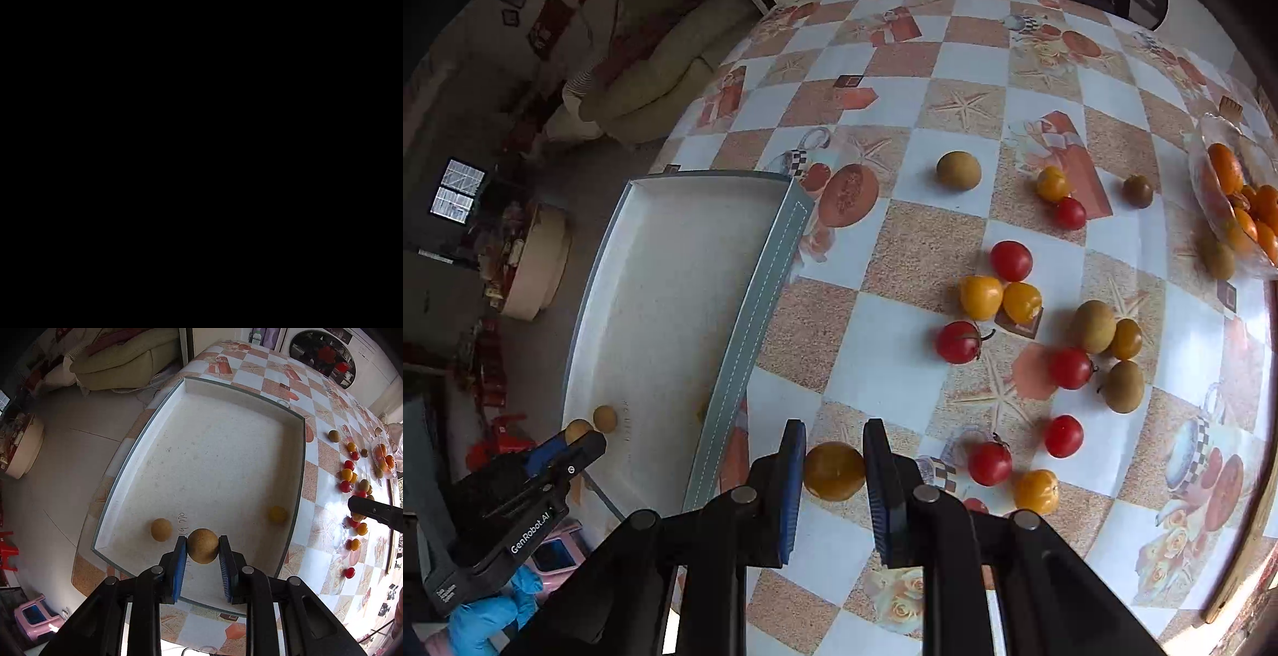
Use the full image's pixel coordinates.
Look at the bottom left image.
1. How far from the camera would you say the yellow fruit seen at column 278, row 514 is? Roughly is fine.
172 millimetres
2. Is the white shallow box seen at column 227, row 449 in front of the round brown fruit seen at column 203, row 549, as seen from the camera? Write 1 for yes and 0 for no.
0
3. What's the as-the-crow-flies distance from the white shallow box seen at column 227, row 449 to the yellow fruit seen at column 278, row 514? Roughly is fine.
109 millimetres
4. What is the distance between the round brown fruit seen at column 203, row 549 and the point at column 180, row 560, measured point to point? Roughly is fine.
21 millimetres
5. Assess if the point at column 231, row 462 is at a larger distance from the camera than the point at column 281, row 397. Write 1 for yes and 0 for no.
0
